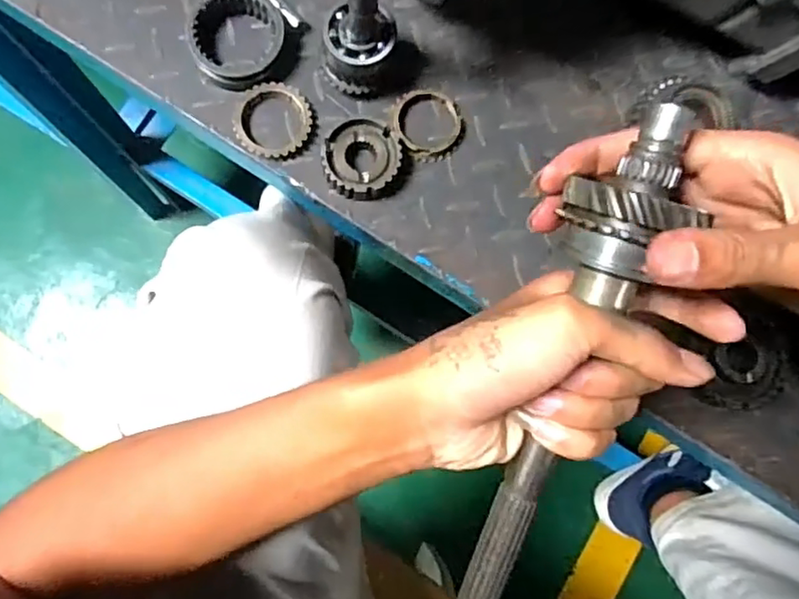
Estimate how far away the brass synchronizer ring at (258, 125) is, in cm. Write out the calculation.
Endpoints: (233, 123), (317, 123)
Actual size ≈ 6.2 cm
Apparent size = 317 − 233 = 84 px
Focal length ≈ 600 px
Distance = focal length × actual size ÷ apparent size = 600 × 6.2 ÷ 84 = 44.3 cm
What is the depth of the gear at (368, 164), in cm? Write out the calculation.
Endpoints: (322, 158), (405, 158)
Actual size ≈ 6.1 cm
Apparent size = 405 − 322 = 83 px
Distance = focal length × actual size ÷ apparent size = 600 × 6.1 ÷ 83 = 44.1 cm
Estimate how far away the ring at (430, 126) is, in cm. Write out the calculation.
Endpoints: (390, 125), (465, 125)
Actual size ≈ 5.7 cm
Apparent size = 465 − 390 = 75 px
Distance = focal length × actual size ÷ apparent size = 600 × 5.7 ÷ 75 = 45.6 cm
